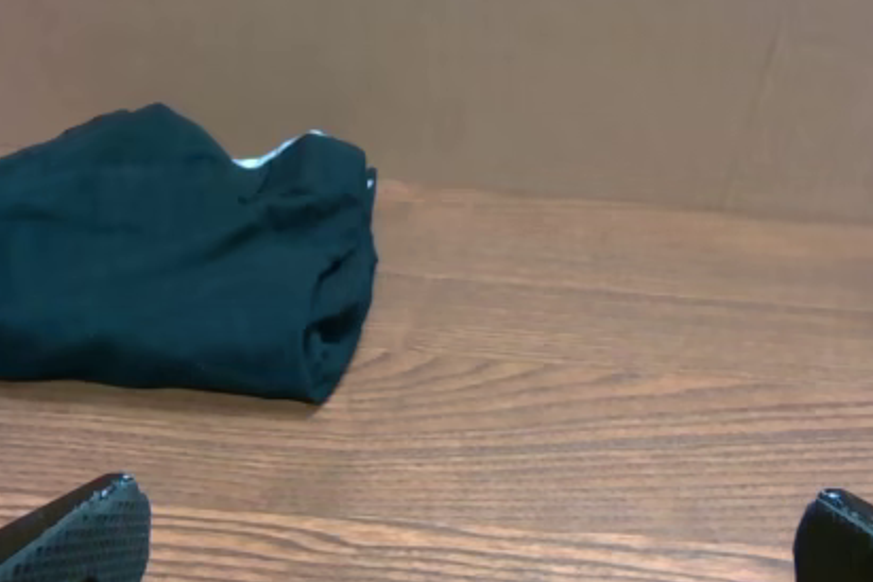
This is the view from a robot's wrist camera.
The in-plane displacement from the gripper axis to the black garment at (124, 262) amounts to 20cm to the left and 9cm down.
